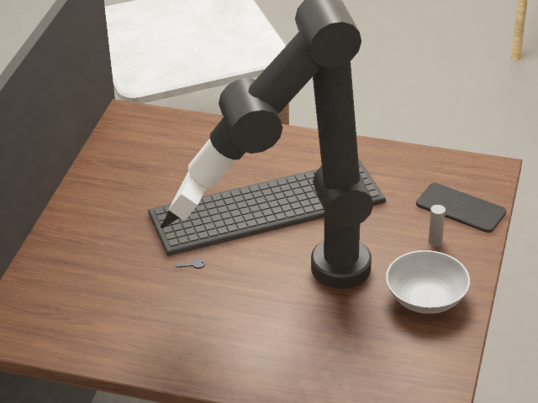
The nearer to the camera, of pixel (x=502, y=3) and the bowl near (x=427, y=281), is the bowl near (x=427, y=281).
As far as I can tell, the keyboard near (x=248, y=211) is 2.51 m from the camera.
The camera is separated from the cylinder near (x=436, y=225) by 2.42 m.
Seen from the camera, the key near (x=194, y=264) lies at a depth of 2.42 m.
The keyboard near (x=248, y=211) and the cylinder near (x=436, y=225) are 0.36 m apart.
Measured from the camera, pixel (x=187, y=245) is 2.44 m away.
